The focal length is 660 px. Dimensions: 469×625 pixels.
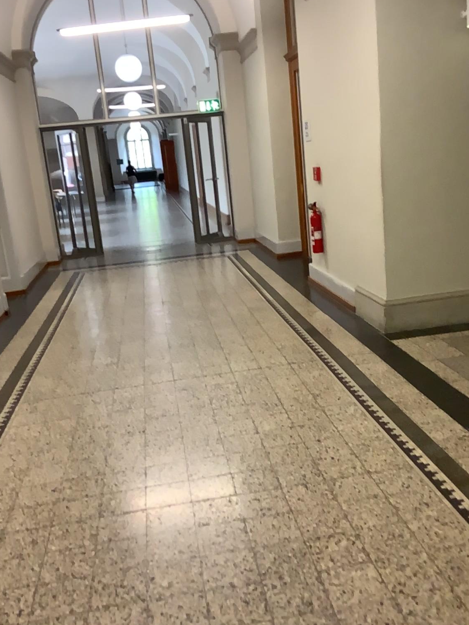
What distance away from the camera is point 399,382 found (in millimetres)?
4041

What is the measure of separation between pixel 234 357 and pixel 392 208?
5.26ft

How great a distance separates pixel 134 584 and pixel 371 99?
374 cm

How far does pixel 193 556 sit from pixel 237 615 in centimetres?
37

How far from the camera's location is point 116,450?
3.48 metres

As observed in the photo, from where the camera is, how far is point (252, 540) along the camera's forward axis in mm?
2576

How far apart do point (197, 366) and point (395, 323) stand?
153 cm

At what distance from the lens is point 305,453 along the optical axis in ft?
10.6

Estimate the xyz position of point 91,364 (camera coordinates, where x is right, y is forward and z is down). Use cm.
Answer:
(-108, 496, 39)

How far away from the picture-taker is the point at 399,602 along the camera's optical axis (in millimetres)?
2160

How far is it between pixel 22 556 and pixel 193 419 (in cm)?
136

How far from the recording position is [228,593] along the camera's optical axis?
229cm

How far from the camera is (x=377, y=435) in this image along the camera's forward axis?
3351 millimetres

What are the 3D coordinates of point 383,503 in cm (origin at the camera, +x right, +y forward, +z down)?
(61, 273, 79)

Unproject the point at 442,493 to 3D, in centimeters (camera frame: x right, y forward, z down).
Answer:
(86, 275, 75)

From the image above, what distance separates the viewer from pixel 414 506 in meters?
2.68

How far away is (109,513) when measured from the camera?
9.41 feet

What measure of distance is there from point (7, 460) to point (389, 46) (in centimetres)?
376
